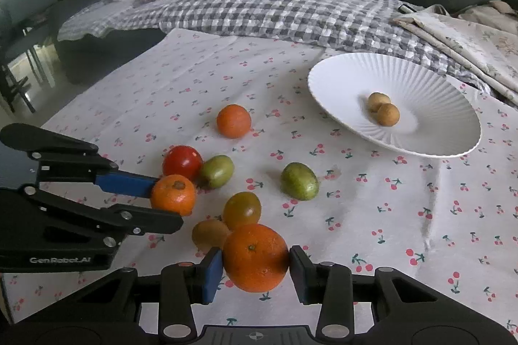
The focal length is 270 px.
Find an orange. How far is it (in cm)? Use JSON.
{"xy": [255, 253], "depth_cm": 13.1}
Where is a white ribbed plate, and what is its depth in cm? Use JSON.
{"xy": [438, 124], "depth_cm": 26.5}
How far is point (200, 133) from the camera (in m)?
0.298
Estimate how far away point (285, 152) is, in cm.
27.3
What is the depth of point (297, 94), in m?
0.337
